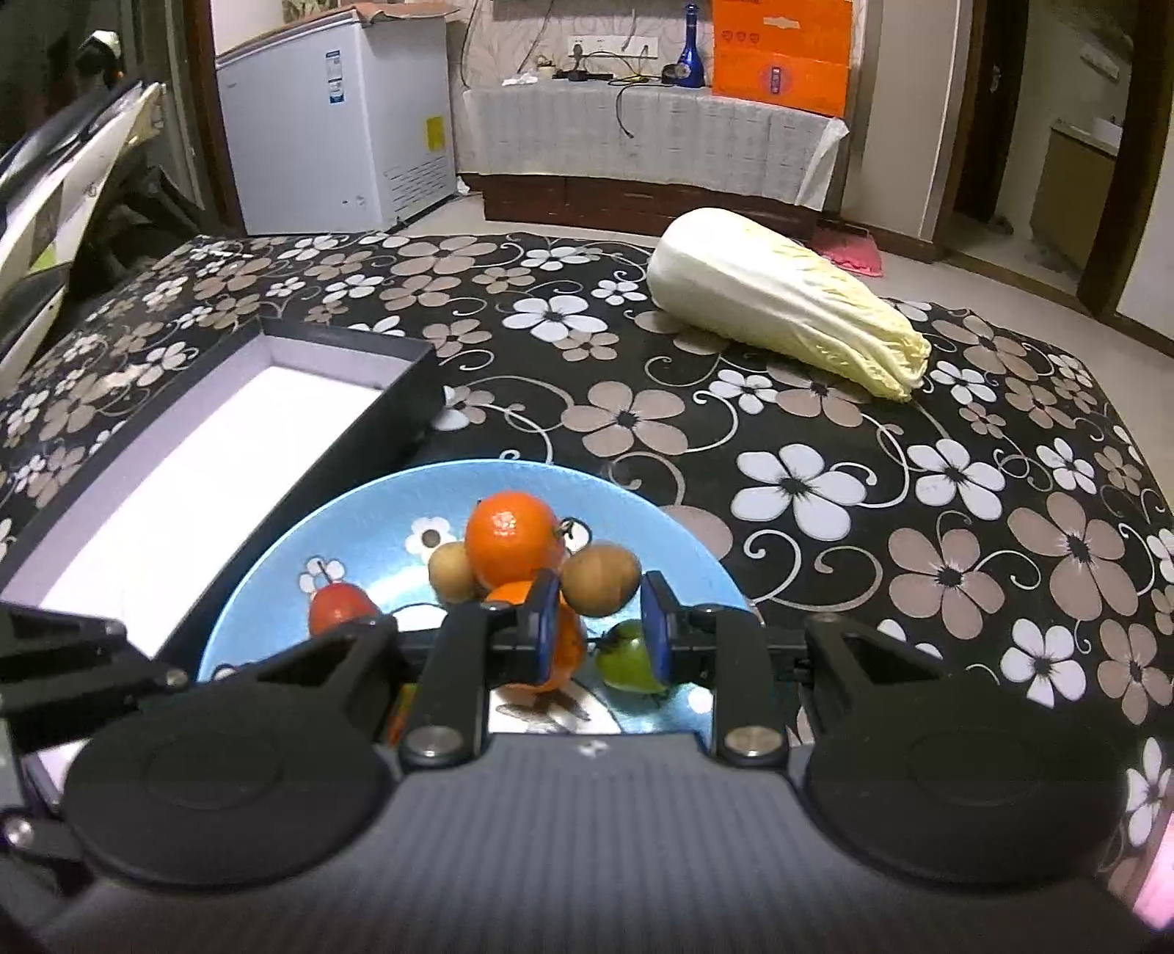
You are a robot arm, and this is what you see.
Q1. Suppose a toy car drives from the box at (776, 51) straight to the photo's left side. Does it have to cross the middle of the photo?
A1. yes

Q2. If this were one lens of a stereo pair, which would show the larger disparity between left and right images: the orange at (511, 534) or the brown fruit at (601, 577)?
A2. the brown fruit

